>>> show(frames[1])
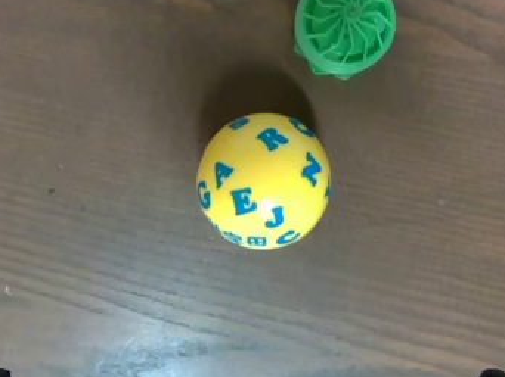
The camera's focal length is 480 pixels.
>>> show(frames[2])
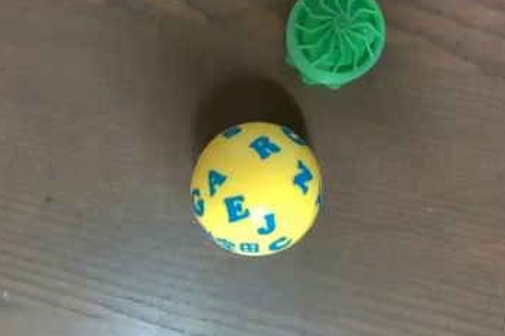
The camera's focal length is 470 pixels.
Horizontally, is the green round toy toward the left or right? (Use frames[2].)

right

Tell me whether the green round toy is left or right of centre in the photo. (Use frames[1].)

right

